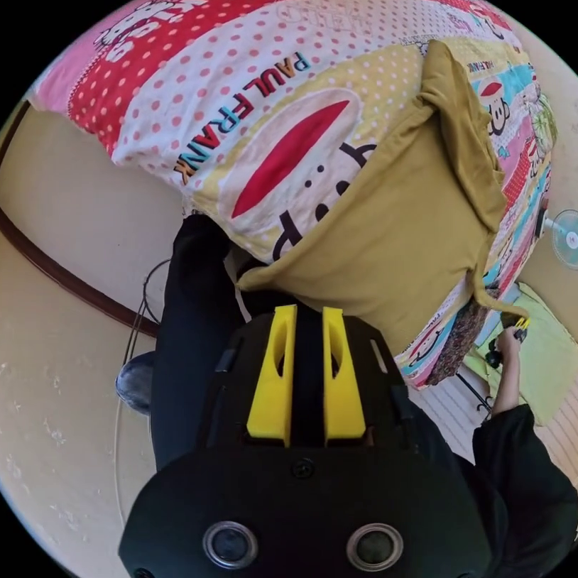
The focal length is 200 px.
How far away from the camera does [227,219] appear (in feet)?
0.829

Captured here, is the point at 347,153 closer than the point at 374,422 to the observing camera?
No

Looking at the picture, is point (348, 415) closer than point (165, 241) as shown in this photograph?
Yes

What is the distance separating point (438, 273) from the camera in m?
0.414

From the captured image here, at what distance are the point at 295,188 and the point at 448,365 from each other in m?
1.227

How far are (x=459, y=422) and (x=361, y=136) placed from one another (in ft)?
9.120

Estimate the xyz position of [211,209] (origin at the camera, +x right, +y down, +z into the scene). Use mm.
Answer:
(-101, -104, 244)

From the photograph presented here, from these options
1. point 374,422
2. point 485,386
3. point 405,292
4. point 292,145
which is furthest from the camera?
point 485,386

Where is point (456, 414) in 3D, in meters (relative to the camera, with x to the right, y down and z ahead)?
(1.931, 1.418, 1.501)

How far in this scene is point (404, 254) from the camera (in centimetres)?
33.9

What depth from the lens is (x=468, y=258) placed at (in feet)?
1.447

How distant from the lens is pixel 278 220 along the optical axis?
0.250m

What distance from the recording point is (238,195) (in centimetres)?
22.3

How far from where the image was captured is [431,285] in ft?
1.390

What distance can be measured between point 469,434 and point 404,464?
2.744 metres

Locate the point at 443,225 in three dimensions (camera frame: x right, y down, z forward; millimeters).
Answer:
(331, -151, 349)

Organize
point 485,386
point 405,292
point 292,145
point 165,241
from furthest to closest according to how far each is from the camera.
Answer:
point 485,386, point 165,241, point 405,292, point 292,145

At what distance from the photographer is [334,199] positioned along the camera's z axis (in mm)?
254

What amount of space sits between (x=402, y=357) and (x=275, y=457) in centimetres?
76.5

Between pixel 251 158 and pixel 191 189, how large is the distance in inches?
3.09

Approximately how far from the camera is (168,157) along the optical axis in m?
0.178

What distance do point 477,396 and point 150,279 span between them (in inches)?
118.75

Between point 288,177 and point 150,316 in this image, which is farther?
point 150,316
